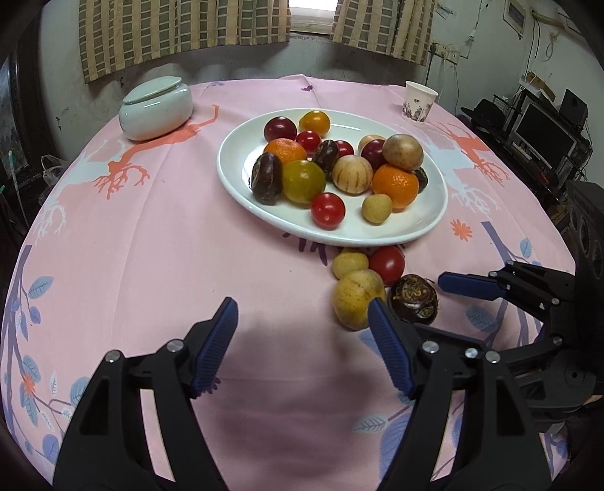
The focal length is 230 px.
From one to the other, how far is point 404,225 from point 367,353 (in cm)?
12.3

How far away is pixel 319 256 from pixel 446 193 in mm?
153

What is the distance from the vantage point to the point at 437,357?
0.06 m

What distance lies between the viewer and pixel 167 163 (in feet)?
0.81

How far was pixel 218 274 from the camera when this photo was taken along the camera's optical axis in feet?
0.56

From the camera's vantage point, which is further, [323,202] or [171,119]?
[171,119]

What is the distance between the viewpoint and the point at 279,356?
13.9 cm

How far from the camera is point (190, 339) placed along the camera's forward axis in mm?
79

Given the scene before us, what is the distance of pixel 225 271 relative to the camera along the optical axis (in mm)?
173

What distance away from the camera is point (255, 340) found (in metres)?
0.14

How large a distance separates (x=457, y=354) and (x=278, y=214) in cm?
16.9

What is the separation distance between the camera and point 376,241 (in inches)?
6.20

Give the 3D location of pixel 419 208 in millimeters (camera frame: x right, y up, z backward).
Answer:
(126, 34, -223)

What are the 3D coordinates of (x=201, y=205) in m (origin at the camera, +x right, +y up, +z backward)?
(-0.099, 0.034, -0.211)

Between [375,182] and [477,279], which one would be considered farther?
[375,182]

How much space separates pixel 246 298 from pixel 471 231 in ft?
0.85

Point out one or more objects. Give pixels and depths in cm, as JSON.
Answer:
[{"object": "lidded pale ceramic jar", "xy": [155, 108], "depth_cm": 25.8}, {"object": "white plate", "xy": [434, 223], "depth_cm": 17.6}, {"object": "dark brown fruit", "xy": [413, 298], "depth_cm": 15.1}, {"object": "paper cup", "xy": [419, 100], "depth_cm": 35.6}, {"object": "big yellow fruit", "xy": [355, 298], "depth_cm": 13.7}, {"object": "red tomato", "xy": [389, 264], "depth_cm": 16.3}]

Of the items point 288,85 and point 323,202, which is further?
point 288,85
